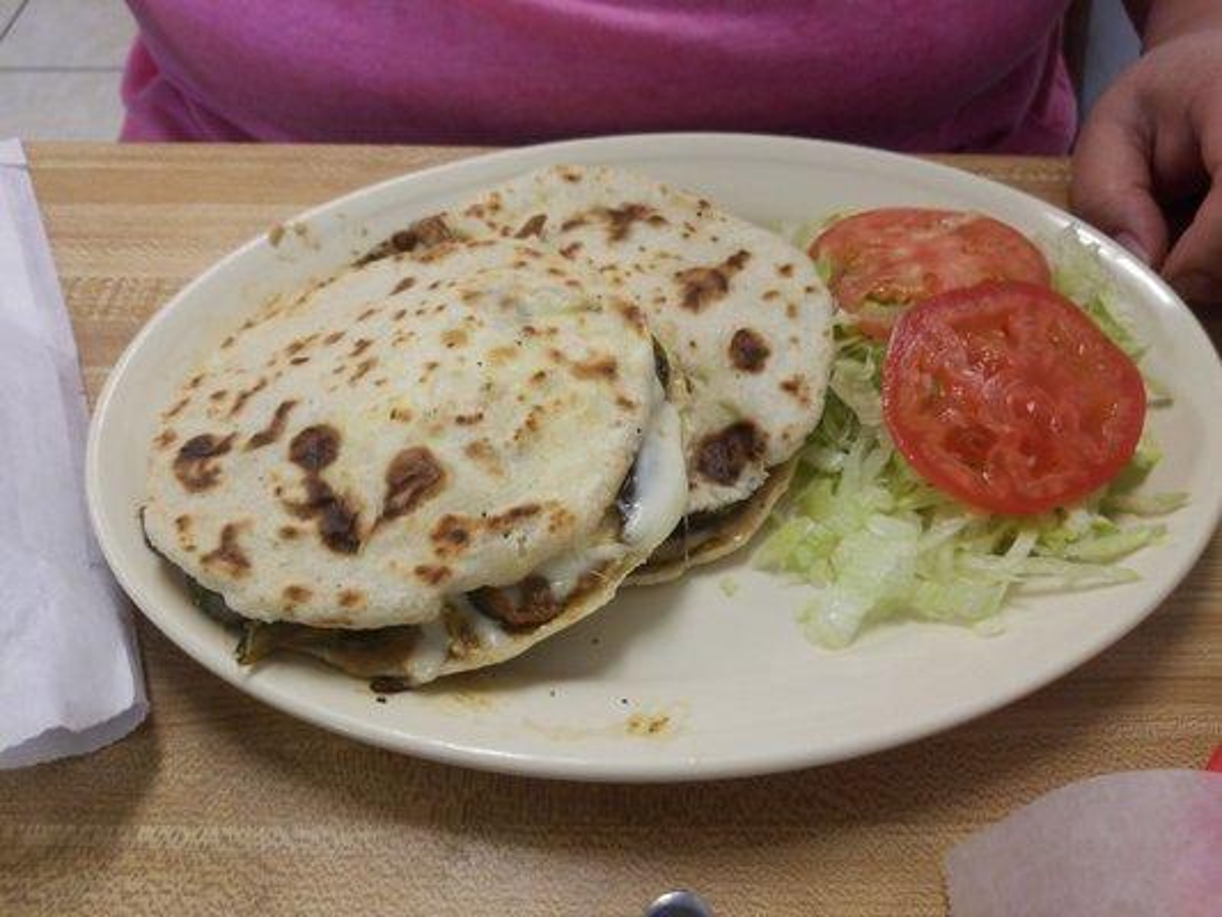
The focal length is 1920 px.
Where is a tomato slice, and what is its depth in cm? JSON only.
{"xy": [1009, 397], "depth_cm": 48.4}
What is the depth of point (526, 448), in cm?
44.7
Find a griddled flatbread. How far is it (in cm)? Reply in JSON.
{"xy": [420, 457], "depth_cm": 44.7}
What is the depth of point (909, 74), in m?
0.589
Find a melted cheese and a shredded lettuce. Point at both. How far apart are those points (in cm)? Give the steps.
Melted cheese: pixel (656, 480), depth ≈ 45.2 cm
Shredded lettuce: pixel (929, 530), depth ≈ 49.5 cm
Gap across the image ≈ 7.3 cm
Depth gap = 49.5 - 45.2 = 4.3 cm
Distance = √(gap across the image² + depth gap²) = √(7.3² + 4.3²) = 8.5 cm
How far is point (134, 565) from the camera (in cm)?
45.6
